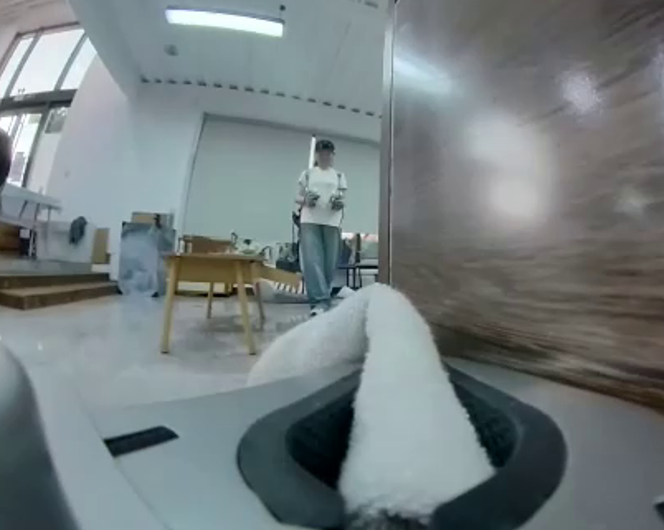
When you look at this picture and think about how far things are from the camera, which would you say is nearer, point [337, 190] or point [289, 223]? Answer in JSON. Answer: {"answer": "point [337, 190]"}
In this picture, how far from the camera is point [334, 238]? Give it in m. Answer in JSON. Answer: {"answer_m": 2.36}
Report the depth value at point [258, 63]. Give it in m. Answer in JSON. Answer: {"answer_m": 2.85}
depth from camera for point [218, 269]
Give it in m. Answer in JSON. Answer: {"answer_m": 1.23}
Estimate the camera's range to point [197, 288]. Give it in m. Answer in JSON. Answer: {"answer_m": 3.34}
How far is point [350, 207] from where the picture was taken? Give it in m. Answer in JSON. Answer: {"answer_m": 4.29}
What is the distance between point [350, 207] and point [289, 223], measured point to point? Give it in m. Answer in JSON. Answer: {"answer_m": 1.07}
